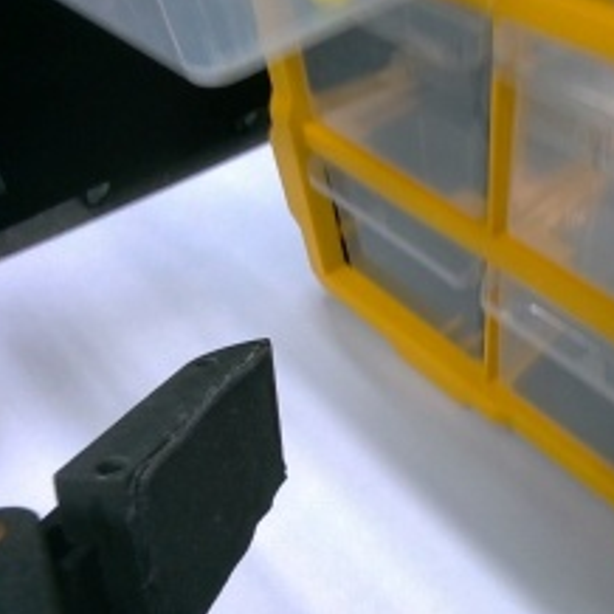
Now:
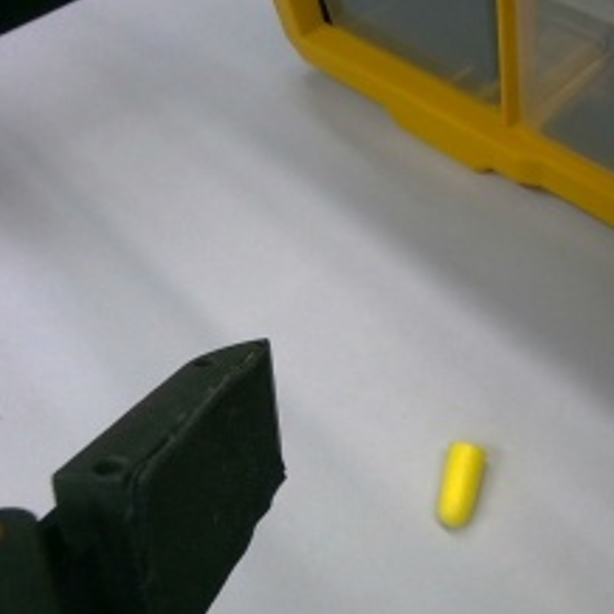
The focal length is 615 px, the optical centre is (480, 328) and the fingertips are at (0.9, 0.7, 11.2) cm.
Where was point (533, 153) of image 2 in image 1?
[506, 406]
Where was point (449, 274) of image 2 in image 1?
[434, 499]
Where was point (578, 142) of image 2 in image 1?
[541, 403]
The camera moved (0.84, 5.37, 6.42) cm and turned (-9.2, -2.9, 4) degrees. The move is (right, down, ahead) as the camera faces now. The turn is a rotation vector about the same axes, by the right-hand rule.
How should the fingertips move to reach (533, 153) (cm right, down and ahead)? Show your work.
Match in image 1: (506, 406)
Lens distortion: small
Without the rotation = (506, 406) rotated by (9.2, 2.9, -4) degrees = (539, 304)
Parallax in y = 304 − 153 = 151 px
Pixels from centre = 304 − 328 = -24 px
Depth = (focal length × move down − pixels from centre × move ahead) / parallax = (615 × 5.37 − (-24) × 6.42) / 151 = (3302.55 − (-154.08)) / 151 = 3456.63 / 151 = 22.9 cm
Right of the camera = (x − centre x) × depth / focal length = (533 − 480) × 22.9 / 615 = 2.0 cm
Down from the camera = (y − centre y) × depth / focal length = (153 − 328) × 22.9 / 615 = -6.5 cm
Offset = (right, down, depth) − fingertips = (2.0, -6.5, 22.9) − (0.9, 0.7, 11.2) = (1.1, -7.2, 11.7) cm
Is that point where the fingertips would close? no
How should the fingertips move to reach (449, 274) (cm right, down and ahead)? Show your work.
Match in image 1: (434, 499)
Lens distortion: small
Without the rotation = (434, 499) rotated by (9.2, 2.9, -4) degrees = (474, 398)
Parallax in y = 398 − 274 = 124 px
Pixels from centre = 398 − 328 = 70 px
Depth = (focal length × move down − pixels from centre × move ahead) / parallax = (615 × 5.37 − 70 × 6.42) / 124 = (3302.55 − 449.4) / 124 = 2853.15 / 124 = 23.0 cm
Right of the camera = (x − centre x) × depth / focal length = (449 − 480) × 23.0 / 615 = -1.2 cm
Down from the camera = (y − centre y) × depth / focal length = (274 − 328) × 23.0 / 615 = -2.0 cm
Offset = (right, down, depth) − fingertips = (-1.2, -2.0, 23.0) − (0.9, 0.7, 11.2) = (-2.1, -2.7, 11.8) cm
Is that point where the fingertips would close? no
